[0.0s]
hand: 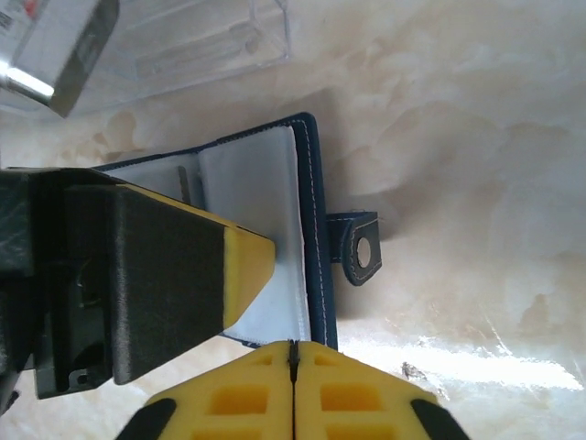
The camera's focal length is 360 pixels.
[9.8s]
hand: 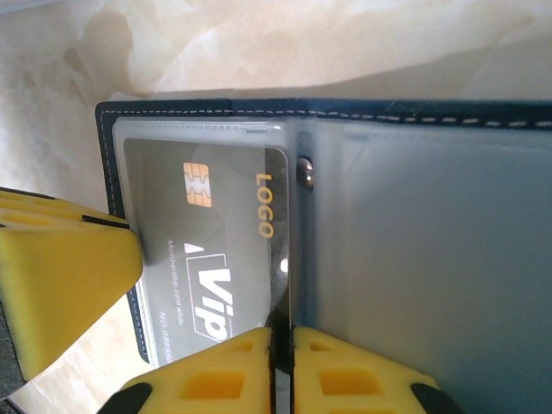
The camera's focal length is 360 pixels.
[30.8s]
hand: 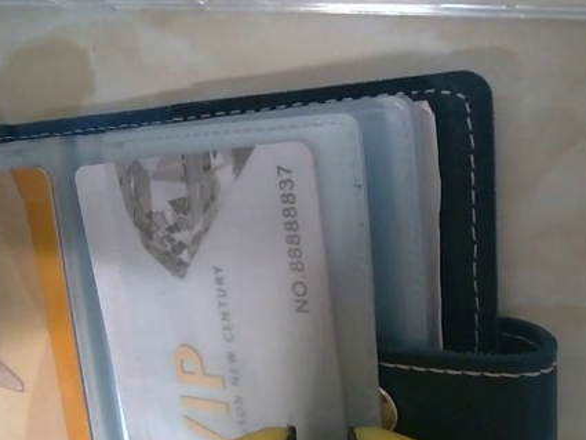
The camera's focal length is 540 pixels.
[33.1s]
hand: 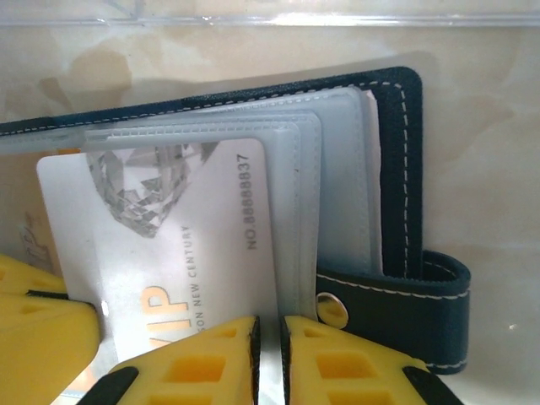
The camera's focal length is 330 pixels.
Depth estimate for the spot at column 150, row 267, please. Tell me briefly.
Its depth is about 87 millimetres.
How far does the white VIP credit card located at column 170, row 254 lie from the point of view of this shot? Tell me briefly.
86 millimetres or so.
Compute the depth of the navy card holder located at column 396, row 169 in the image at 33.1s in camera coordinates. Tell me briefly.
72 millimetres or so.
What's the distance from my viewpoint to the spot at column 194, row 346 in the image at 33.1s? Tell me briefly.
Close to 72 millimetres.
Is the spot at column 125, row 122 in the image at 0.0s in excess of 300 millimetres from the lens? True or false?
False.
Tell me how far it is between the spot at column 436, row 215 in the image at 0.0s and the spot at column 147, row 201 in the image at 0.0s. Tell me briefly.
Just about 109 millimetres.
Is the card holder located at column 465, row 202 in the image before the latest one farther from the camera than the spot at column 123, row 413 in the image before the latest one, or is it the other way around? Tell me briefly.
Looks like the spot at column 123, row 413 in the image before the latest one.
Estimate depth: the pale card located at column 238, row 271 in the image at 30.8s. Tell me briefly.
It's about 95 millimetres away.
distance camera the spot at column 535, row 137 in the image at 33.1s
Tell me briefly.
Approximately 67 millimetres.
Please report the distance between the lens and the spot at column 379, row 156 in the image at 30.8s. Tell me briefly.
Looks like 84 millimetres.
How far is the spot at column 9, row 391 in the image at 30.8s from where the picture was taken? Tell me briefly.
127 millimetres.
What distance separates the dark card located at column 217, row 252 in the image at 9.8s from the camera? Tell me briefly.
Close to 94 millimetres.
